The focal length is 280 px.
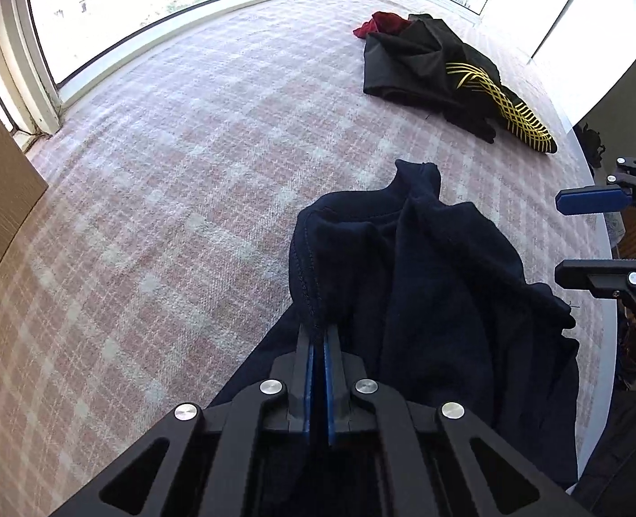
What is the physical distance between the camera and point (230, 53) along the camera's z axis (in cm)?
24.7

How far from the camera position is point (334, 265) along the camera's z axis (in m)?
0.131

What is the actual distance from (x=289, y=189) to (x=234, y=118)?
0.088 meters

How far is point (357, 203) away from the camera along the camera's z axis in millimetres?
160

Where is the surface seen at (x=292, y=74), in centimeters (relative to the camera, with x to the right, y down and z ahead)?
(-2.7, -19.1, 23.9)

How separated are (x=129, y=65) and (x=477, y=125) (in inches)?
17.07

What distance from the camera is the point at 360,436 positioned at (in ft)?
0.206

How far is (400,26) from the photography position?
0.236 meters

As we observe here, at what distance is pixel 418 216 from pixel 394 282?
4.5 cm

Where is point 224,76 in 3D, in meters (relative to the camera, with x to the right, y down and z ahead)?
(-0.096, -0.185, 0.225)

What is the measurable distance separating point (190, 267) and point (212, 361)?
55 mm

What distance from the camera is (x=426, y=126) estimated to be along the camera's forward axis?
23.7 cm

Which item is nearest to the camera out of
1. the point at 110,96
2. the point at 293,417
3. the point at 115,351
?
the point at 293,417

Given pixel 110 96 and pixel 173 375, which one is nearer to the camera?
pixel 173 375

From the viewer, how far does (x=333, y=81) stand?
0.796 feet

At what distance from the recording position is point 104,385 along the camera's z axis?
11.2 cm

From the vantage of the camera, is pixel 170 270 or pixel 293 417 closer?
pixel 293 417

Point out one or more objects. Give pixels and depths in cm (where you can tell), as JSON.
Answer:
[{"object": "plaid bed cover", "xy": [198, 170], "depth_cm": 17.6}, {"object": "navy garment", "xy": [436, 296]}]
